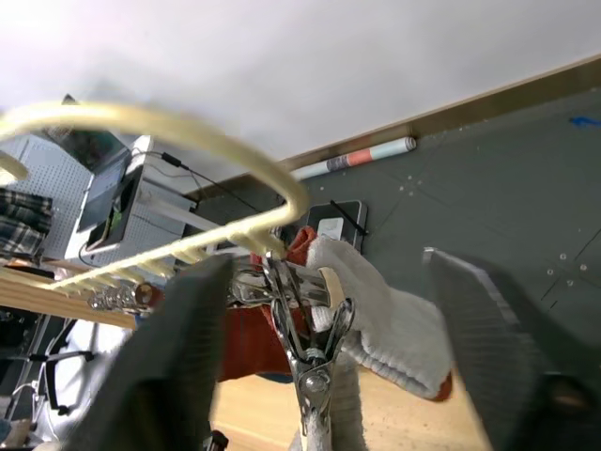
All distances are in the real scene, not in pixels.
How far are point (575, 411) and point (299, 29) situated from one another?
990mm

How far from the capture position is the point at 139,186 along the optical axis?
1079 millimetres

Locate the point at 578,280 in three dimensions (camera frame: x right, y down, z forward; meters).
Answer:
(0.602, 0.126, 0.778)

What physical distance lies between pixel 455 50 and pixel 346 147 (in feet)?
1.63

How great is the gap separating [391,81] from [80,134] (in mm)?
1051

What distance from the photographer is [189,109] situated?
1.30 metres

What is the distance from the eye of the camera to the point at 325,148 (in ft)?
4.49

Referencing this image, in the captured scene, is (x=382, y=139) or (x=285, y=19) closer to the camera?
(x=285, y=19)

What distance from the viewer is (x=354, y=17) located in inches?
33.62

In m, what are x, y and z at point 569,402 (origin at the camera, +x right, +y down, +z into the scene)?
(0.049, 0.033, 0.066)

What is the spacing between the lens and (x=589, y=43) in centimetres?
82.9

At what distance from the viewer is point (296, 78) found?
1.07 metres

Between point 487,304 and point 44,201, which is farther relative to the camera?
point 44,201

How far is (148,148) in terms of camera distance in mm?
1122

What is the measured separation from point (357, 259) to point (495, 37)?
0.92 m

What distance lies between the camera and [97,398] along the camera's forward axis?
60 mm

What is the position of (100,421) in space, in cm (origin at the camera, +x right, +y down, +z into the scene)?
(-3.1, 3.1, 5.6)

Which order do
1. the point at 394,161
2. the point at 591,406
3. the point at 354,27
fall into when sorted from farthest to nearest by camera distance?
the point at 394,161 → the point at 354,27 → the point at 591,406

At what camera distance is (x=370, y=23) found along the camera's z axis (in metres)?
0.86

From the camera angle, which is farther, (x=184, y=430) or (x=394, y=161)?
(x=394, y=161)

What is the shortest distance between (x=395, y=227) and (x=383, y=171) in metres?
0.21

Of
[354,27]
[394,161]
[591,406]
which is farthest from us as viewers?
[394,161]

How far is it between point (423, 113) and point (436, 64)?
0.579 ft
